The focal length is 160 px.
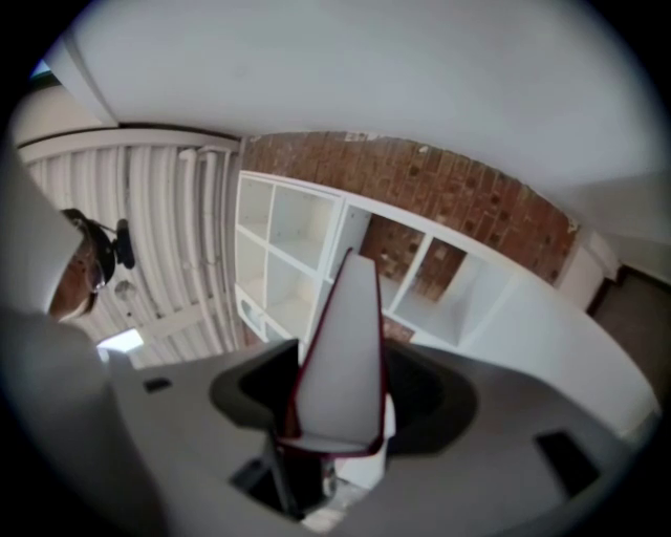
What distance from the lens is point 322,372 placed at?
0.259 ft

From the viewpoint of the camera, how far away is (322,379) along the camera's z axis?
0.248 feet

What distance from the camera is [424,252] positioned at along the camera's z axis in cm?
35.9

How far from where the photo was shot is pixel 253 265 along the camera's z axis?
985 millimetres

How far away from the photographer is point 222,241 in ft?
4.272

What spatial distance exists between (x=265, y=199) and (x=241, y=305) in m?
0.736

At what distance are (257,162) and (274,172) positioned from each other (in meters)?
0.258

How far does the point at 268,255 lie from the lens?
2.258 ft

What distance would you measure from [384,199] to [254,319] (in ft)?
3.492

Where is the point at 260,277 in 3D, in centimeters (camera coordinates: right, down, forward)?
(-56.8, 7.6, 107.7)

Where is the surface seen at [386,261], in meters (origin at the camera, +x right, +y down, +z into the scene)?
(0.225, -0.025, 0.723)

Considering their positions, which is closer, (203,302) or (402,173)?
(402,173)

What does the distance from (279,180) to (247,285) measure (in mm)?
739

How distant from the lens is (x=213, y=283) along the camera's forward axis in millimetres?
1383

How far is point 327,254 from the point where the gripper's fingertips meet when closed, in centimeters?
41.0

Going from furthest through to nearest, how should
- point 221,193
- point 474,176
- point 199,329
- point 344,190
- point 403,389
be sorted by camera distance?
point 199,329 → point 221,193 → point 344,190 → point 474,176 → point 403,389

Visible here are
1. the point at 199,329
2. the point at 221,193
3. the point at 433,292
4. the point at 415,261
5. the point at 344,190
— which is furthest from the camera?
the point at 199,329

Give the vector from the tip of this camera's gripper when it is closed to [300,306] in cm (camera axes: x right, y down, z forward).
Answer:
(-22.8, 19.1, 83.0)

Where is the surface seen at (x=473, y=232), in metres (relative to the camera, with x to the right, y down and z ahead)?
(0.528, -0.136, 0.500)

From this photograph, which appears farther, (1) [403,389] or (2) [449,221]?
(2) [449,221]

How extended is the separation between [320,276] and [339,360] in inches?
18.34

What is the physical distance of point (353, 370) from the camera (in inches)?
3.22

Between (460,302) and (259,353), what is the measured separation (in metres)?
0.666

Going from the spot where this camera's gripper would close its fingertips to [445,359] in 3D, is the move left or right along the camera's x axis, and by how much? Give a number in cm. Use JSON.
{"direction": "right", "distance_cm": 5.4}

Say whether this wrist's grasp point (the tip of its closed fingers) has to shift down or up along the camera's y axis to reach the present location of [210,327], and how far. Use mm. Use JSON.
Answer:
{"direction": "down", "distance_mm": 678}

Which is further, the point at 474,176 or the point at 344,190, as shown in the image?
the point at 344,190

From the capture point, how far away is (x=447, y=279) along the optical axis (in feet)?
1.972
